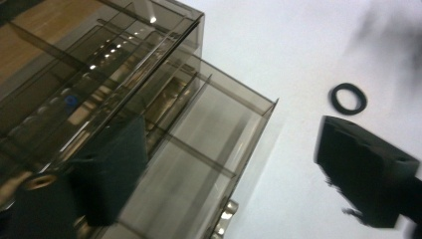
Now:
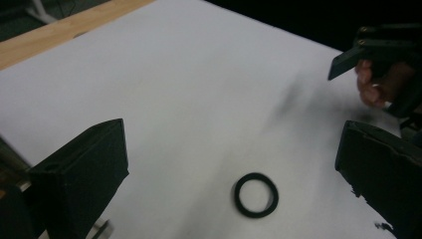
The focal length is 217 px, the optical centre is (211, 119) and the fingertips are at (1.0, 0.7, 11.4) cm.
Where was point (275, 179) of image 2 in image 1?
[362, 88]
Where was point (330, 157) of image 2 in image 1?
[404, 76]
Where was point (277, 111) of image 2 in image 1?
[356, 35]
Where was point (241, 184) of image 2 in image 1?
[335, 91]
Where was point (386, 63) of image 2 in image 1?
out of view
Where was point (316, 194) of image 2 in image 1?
[393, 101]
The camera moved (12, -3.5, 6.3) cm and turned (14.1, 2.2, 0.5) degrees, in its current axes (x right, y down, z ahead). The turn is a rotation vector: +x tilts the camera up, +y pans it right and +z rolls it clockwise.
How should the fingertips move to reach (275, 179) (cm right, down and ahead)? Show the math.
Same point in image 1: (362, 88)
Lens distortion: small
Without the rotation = (362, 88) rotated by (-14.1, -2.2, -0.5) degrees = (349, 141)
Shift in x = 349 - 275 = 74 px
Pixels from centre = 349 - 211 = 138 px
Depth = (focal length * move right - pixels from centre * move ahead) / shift = (217 * 12 - 138 * 6.3) / 74 = (2604 - 869.4) / 74 = 1734.6 / 74 = 23.4 cm
Right of the camera = (x - centre x) * depth / focal length = (275 - 211) * 23.4 / 217 = 6.9 cm
Down from the camera = (y - centre y) * depth / focal length = (179 - 119) * 23.4 / 217 = 6.5 cm
From the fingertips = (right, down, depth) - fingertips = (6.9, 6.5, 23.4) - (1.0, 0.7, 11.4) = (5.9, 5.8, 12.0) cm
Between the fingers? no
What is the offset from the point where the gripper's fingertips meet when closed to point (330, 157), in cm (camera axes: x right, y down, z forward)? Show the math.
Same point in image 1: (404, 76)
Lens distortion: small
Without the rotation = (404, 76) rotated by (-14.1, -2.2, -0.5) degrees = (386, 129)
Shift in x = 386 - 330 = 56 px
Pixels from centre = 386 - 211 = 175 px
Depth = (focal length * move right - pixels from centre * move ahead) / shift = (217 * 12 - 175 * 6.3) / 56 = (2604 - 1102.5) / 56 = 1501.5 / 56 = 26.8 cm
Right of the camera: about 14.9 cm
Down from the camera: about 4.7 cm
From the fingertips = (right, down, depth) - fingertips = (14.9, 4.7, 26.8) - (1.0, 0.7, 11.4) = (13.9, 4.0, 15.4) cm
Between the fingers? no
